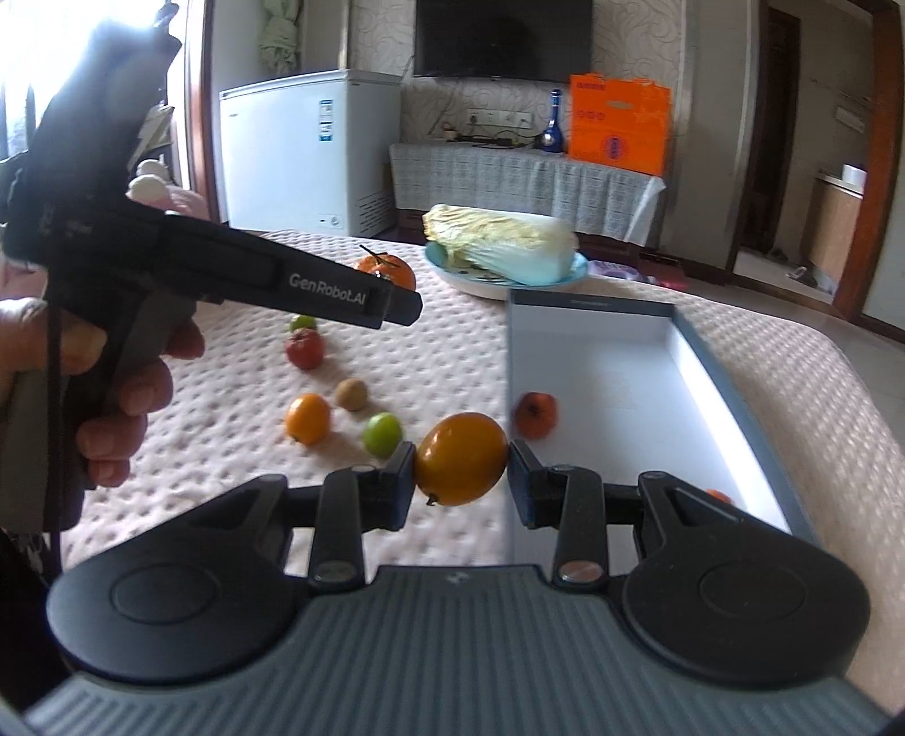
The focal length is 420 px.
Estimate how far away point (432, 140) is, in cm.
201.6
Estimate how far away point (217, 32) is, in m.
1.528
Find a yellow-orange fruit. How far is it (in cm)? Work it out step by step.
Pixel: (461, 457)
Opposite edges: (460, 413), (460, 505)
Apparent size = 505 - 413 = 92 px
Actual size: about 3.0 cm
Depth = focal length * actual size / apparent size = 420 * 3.0 / 92 = 13.7 cm
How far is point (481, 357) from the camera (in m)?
0.367
